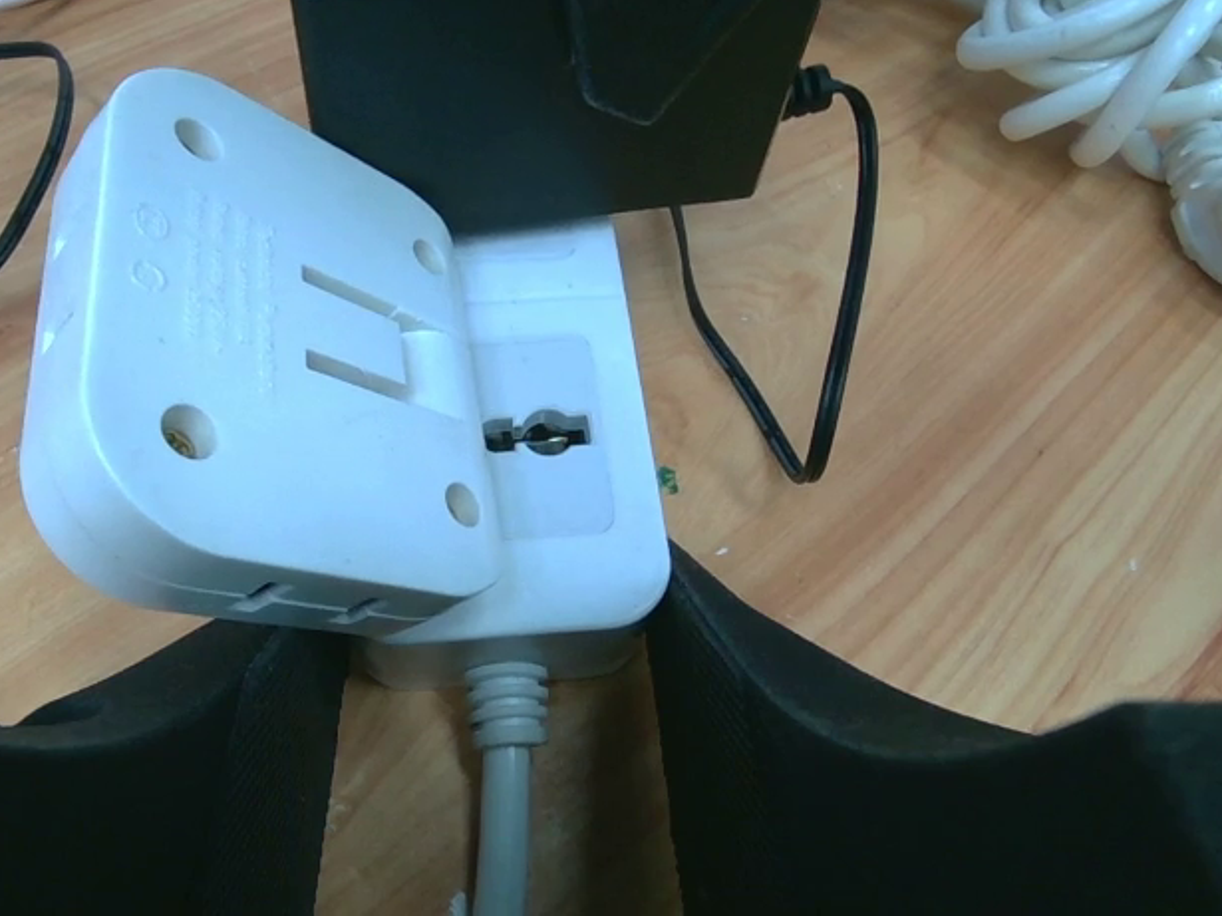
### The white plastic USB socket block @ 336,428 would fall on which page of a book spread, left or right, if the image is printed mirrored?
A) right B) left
A

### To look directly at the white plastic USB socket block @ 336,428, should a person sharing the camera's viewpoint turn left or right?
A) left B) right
A

